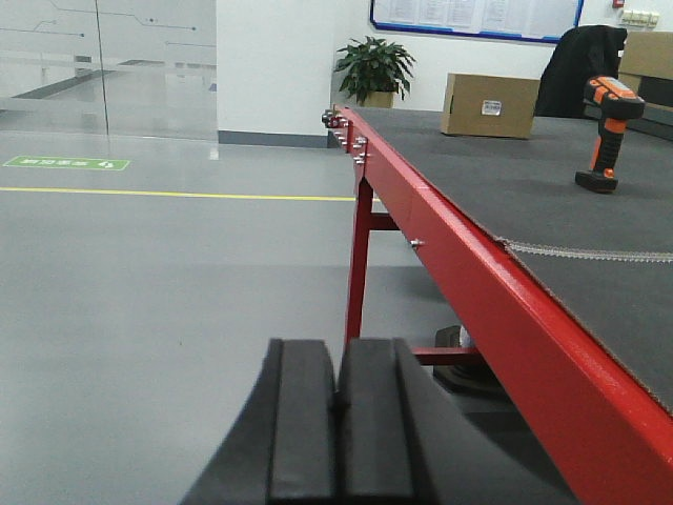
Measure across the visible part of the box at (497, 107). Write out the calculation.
Actual size ≈ 22.6 cm
Endpoints: (445, 103), (534, 110)
Apparent size = sqrt((534 - 445)^2 + (110 - 103)^2) = 89 px
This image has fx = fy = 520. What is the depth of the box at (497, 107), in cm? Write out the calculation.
Depth = focal length * actual size / apparent size = 520 * 22.6 / 89 = 132.0 cm
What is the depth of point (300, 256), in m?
2.437
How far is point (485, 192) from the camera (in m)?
0.860
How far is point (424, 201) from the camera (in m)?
0.812
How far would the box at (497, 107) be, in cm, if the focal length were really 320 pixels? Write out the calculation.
Depth = focal length * actual size / apparent size = 320 * 22.6 / 89 = 81.3 cm
